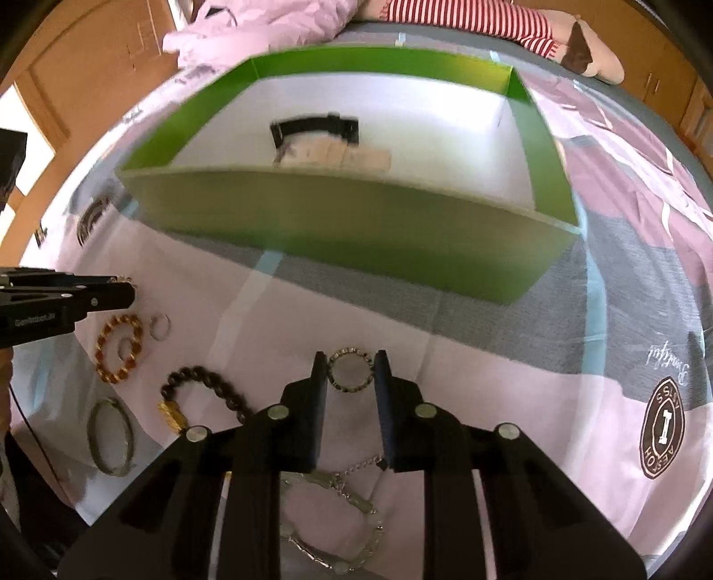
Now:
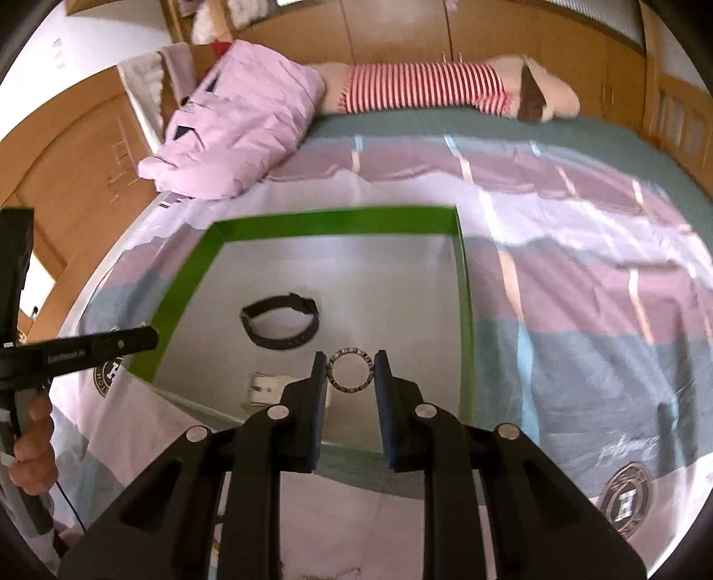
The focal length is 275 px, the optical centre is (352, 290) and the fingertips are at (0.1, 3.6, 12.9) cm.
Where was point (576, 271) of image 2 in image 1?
[619, 172]
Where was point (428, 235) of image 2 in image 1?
[483, 89]
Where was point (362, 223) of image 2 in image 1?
[418, 64]
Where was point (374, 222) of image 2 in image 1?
[431, 65]
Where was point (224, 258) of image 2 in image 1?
[255, 91]
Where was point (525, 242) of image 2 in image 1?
[570, 135]
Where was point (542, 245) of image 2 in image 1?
[587, 141]
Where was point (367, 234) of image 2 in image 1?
[421, 76]
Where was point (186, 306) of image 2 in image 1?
[205, 123]
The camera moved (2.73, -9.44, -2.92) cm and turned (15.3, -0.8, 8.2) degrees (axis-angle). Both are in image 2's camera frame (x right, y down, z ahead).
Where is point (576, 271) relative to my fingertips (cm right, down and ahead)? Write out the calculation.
Match in image 1: (619, 172)
Lens distortion: too large to triangulate
Depth by eye ≈ 21.9 cm
Right of the camera ≈ 23.9 cm
Down from the camera ≈ -2.0 cm
Offset = (right, down, depth) − fingertips = (23.9, -2.0, 21.9) − (0.1, 3.6, 12.9) = (23.8, -5.6, 9.0) cm
Would the fingertips close on that exact spot? no
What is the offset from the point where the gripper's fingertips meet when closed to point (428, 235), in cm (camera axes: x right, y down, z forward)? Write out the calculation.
Match in image 1: (483, 89)
Lens distortion: too large to triangulate
Depth by eye ≈ 25.8 cm
Right of the camera ≈ 7.4 cm
Down from the camera ≈ -5.4 cm
Offset = (right, down, depth) − fingertips = (7.4, -5.4, 25.8) − (0.1, 3.6, 12.9) = (7.3, -9.0, 12.9) cm
Would the fingertips close on that exact spot? no
